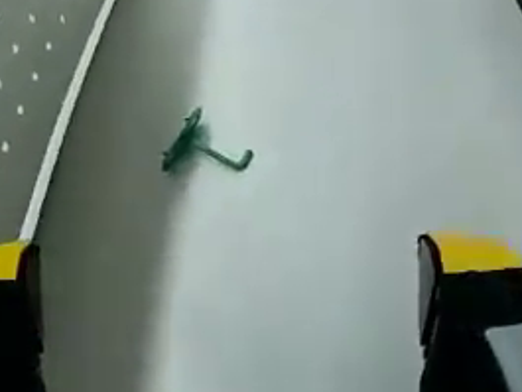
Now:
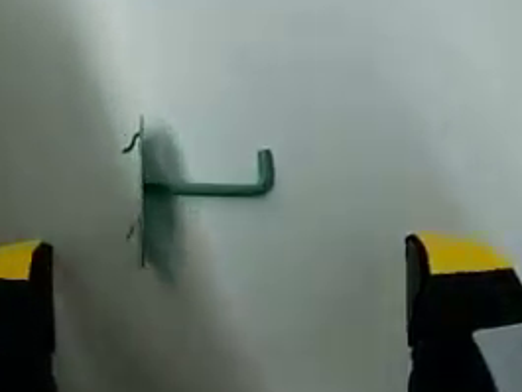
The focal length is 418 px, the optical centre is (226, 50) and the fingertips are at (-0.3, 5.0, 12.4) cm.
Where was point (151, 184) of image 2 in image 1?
[186, 137]
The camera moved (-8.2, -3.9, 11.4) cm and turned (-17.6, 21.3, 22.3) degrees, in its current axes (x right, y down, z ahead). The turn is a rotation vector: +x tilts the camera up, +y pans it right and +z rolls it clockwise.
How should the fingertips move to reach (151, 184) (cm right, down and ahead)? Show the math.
Same point in image 1: (186, 137)
Lens distortion: small
Corrected for the turn = (186, 137) rotated by (17.6, -21.3, -22.3) degrees = (36, 53)
Disparity in y = 53 - 184 = -131 px
Pixels from centre = 53 - 50 = 3 px
Depth = (focal length · move down - pixels from centre · move ahead) / disparity = (418 · (-3.9) - 3 · 11.4) / (-131) = (-1630.2 - 34.2) / (-131) = -1664.4 / (-131) = 12.7 cm
Right of the camera ≈ -2.4 cm
Down from the camera ≈ 4.3 cm
From the fingertips = (right, down, depth) - fingertips = (-2.4, 4.3, 12.7) - (-0.3, 5.0, 12.4) = (-2.1, -0.7, 0.3) cm
Between the fingers? maybe
